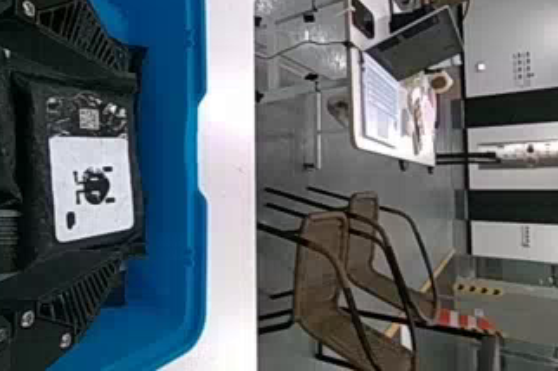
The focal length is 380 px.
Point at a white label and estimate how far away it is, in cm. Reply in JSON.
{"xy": [90, 174], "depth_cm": 25.7}
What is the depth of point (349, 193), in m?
2.829
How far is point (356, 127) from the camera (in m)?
0.992
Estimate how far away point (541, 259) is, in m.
7.032
